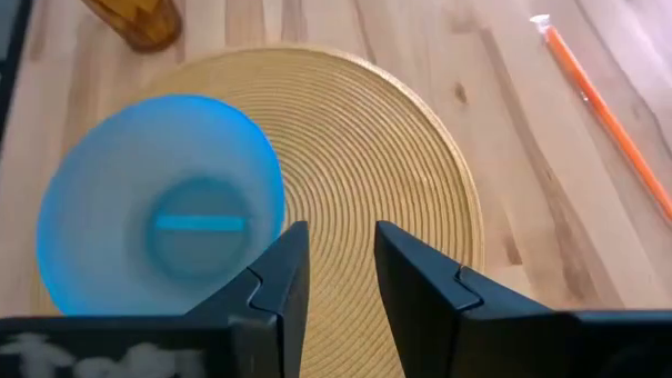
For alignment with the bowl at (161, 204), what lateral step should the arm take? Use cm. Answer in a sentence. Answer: The lateral move that lines the hand up with the bowl at (161, 204) is 14.2 cm to the left.
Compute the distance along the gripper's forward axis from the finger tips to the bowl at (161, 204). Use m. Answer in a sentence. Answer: The forward distance from the fingertips along the approach axis to the bowl at (161, 204) is 0.185 m.
